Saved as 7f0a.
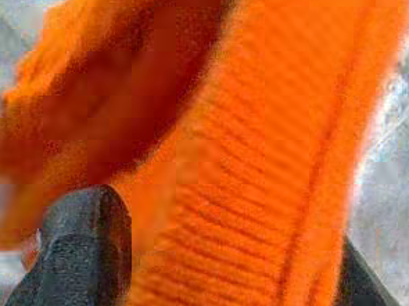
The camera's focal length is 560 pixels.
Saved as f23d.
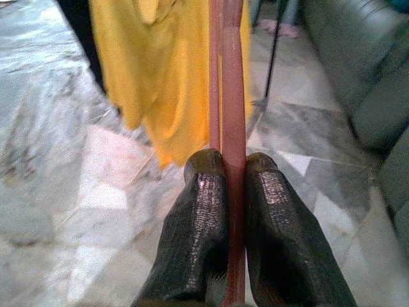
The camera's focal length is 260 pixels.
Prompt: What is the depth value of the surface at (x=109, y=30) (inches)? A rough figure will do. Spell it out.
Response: Seventeen inches.

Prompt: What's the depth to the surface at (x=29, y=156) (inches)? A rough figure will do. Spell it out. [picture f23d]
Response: Thirty-eight inches.

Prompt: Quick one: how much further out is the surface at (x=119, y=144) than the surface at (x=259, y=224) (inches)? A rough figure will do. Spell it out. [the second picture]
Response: Thirty-eight inches.

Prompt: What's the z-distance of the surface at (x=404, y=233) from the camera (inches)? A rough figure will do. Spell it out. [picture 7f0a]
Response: Thirty-eight inches.

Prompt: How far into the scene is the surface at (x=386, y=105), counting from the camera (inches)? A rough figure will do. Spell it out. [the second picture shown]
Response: Thirty-four inches.

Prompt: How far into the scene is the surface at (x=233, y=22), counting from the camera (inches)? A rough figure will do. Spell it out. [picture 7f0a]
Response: Two inches.

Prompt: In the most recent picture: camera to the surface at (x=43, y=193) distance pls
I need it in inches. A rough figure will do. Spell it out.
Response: Thirty-five inches.

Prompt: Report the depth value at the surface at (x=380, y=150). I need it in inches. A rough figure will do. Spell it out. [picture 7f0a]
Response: Thirty-nine inches.

